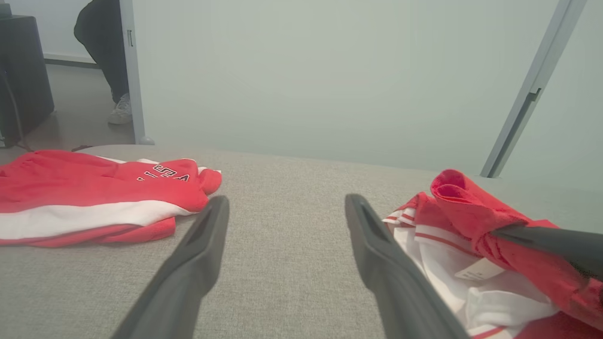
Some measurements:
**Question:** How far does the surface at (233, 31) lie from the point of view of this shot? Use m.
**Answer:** roughly 0.667 metres

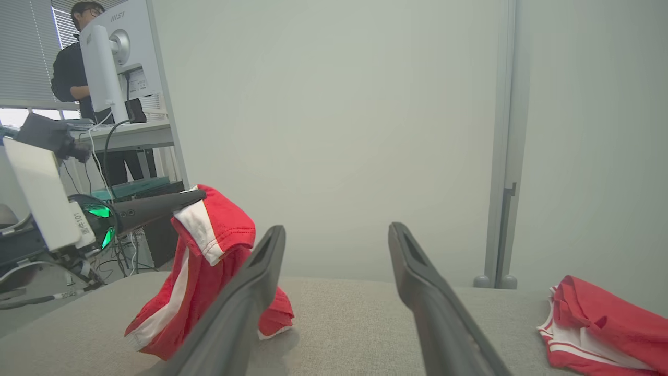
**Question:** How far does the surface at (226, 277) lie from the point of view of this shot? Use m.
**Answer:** roughly 0.260 metres

